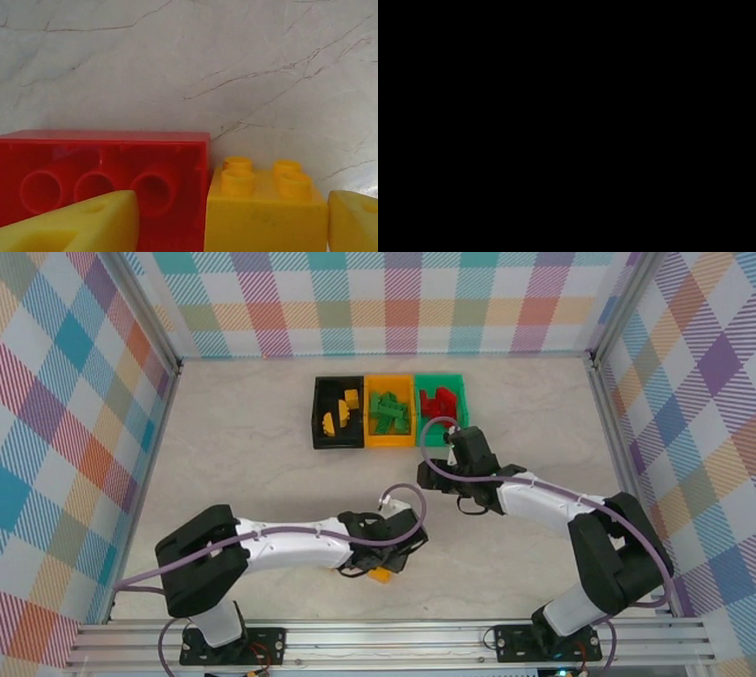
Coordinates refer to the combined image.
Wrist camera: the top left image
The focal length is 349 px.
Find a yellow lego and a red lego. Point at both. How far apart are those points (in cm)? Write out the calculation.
Yellow lego: pixel (264, 228), depth ~ 8.7 cm
Red lego: pixel (98, 178), depth ~ 10.1 cm
Offset in the image plane ~ 4.8 cm
Depth offset = 10.1 - 8.7 = 1.4 cm
Total distance = sqrt(offset in the image plane**2 + depth offset**2) = sqrt(4.8**2 + 1.4**2) = 5.0 cm
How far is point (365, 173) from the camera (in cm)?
11.9
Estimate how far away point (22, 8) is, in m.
0.121
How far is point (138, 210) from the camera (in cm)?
9.3
